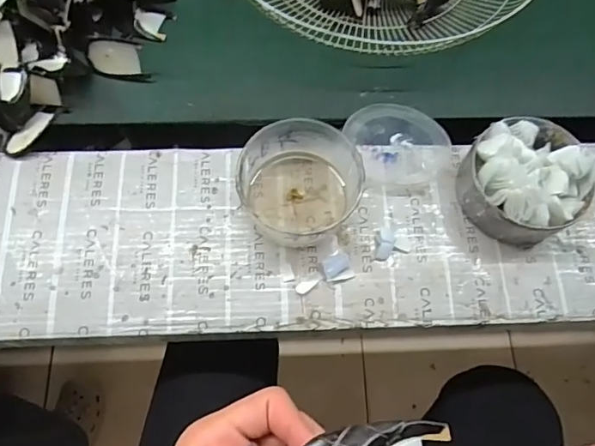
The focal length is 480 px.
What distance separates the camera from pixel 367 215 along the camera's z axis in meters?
0.51

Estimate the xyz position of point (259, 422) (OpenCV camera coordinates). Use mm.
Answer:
(-19, 102, 248)

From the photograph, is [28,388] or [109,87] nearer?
[109,87]

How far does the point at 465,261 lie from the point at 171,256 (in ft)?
0.97

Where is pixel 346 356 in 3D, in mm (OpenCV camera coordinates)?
(128, 351, 1275)

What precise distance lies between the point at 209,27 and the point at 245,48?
0.192 ft

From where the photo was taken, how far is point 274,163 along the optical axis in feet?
1.70

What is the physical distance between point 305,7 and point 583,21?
0.39 meters

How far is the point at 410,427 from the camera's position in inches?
8.99

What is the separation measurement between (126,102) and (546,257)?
493 mm

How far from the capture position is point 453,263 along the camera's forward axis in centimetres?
49.4

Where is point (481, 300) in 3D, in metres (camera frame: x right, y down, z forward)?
(0.182, 0.077, 0.482)

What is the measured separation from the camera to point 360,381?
126.9 centimetres

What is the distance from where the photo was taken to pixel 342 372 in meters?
1.27

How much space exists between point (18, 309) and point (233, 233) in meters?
0.22

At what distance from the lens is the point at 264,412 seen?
24.9cm

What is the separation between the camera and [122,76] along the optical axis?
57.2 cm

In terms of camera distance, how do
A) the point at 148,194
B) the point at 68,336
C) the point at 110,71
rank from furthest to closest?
the point at 110,71
the point at 148,194
the point at 68,336

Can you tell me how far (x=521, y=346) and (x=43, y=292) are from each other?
1242 mm

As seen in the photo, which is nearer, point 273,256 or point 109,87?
point 273,256

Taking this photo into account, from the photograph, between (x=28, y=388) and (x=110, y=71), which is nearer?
(x=110, y=71)

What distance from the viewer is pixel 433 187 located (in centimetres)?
52.3

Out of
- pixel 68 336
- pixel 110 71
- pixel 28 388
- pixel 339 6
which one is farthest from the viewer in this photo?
pixel 28 388
